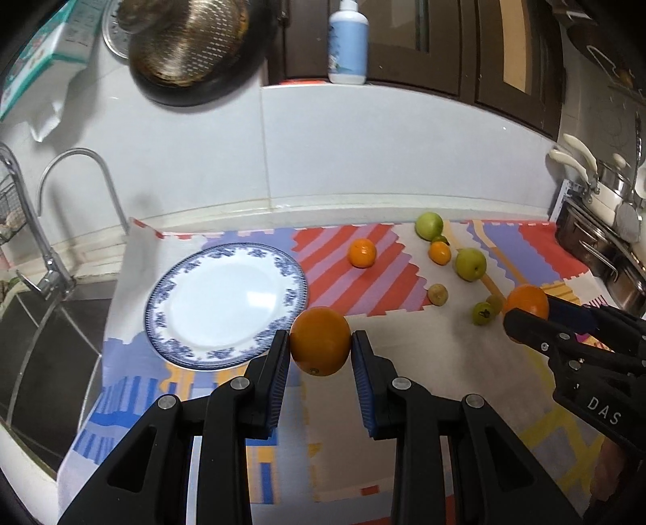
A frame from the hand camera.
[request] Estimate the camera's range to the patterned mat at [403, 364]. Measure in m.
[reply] roughly 0.233 m
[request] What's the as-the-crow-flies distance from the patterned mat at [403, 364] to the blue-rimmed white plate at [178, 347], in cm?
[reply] roughly 24.2 cm
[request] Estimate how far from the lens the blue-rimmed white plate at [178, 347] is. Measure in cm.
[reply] roughly 23.3 cm
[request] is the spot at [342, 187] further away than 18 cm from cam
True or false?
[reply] true
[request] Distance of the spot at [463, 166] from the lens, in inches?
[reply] roughly 14.9 in
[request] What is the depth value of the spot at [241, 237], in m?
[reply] roughly 0.393 m
